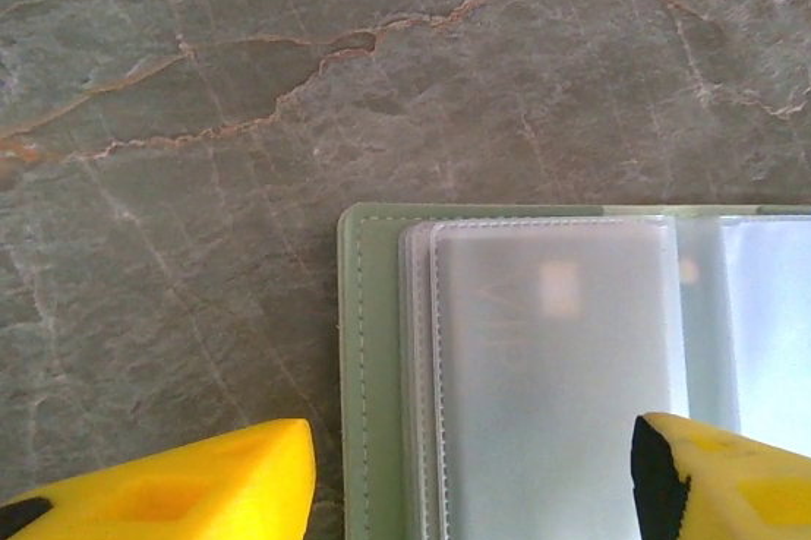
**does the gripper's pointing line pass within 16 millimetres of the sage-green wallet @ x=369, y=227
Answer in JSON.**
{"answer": false}

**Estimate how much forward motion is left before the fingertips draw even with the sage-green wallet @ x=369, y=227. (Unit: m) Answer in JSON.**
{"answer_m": 0.036}

